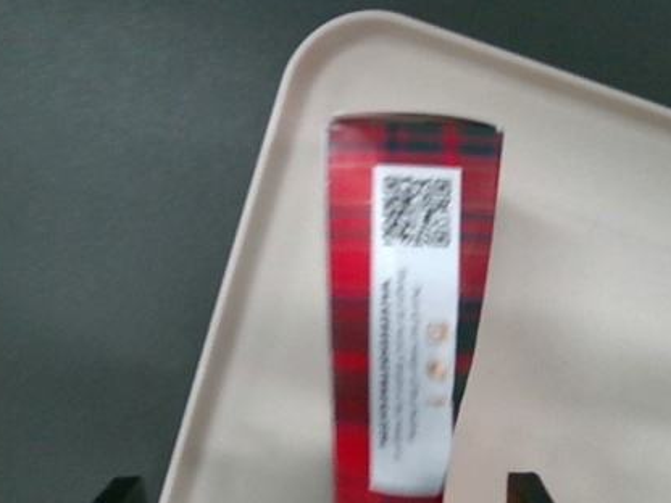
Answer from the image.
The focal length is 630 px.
> Tell me the distance from the camera to the surface at (655, 308). Give it in meters.
0.247
> Which is nearer in depth, the tray @ (655, 352) or the surface at (402, 168)?
surface at (402, 168)
> What's the distance from my viewpoint to the surface at (12, 197) in meters?
0.240
> Estimate the true distance between the red cookie box @ (405, 434) and the tray @ (655, 352). Give it in meters.
0.168
